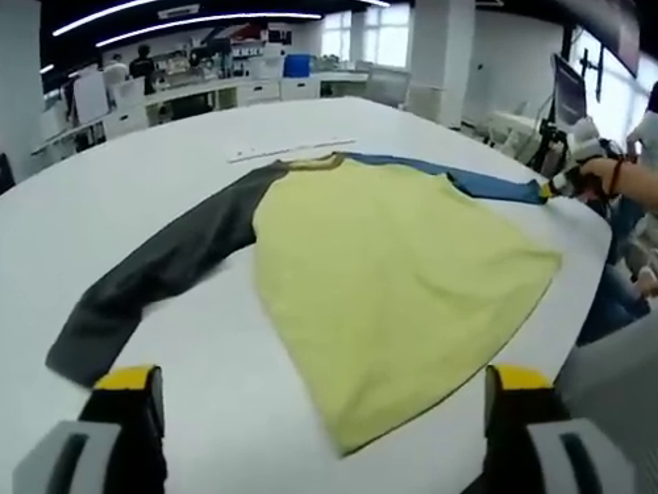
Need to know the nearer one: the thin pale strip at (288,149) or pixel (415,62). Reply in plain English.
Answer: Between the thin pale strip at (288,149) and pixel (415,62), the one that comes first in depth is the thin pale strip at (288,149).
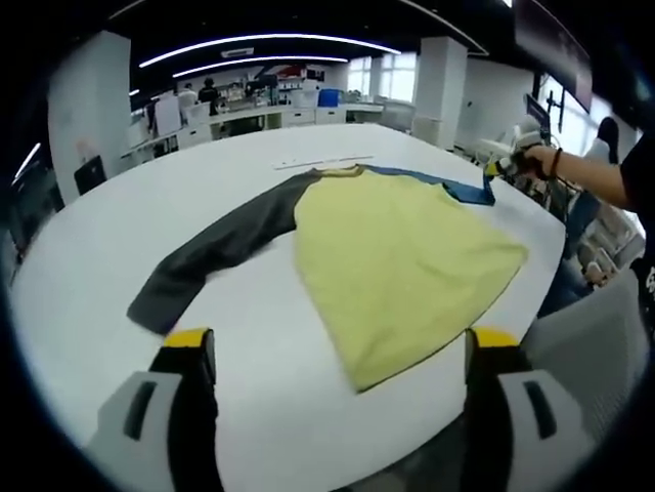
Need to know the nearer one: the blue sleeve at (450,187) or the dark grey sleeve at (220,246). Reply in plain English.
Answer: Between the blue sleeve at (450,187) and the dark grey sleeve at (220,246), the one that comes first in depth is the dark grey sleeve.
